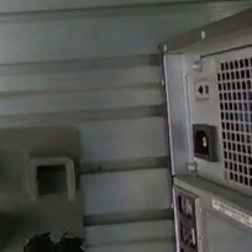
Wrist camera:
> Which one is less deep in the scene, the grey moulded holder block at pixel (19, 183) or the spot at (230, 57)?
The spot at (230, 57)
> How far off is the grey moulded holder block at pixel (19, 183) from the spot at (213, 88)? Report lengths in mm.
154 millimetres
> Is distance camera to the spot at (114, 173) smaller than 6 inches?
No
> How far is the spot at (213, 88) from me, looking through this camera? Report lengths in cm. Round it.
34 centimetres
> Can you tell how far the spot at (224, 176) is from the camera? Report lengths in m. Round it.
0.34 metres
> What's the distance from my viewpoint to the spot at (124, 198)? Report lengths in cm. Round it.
39 centimetres
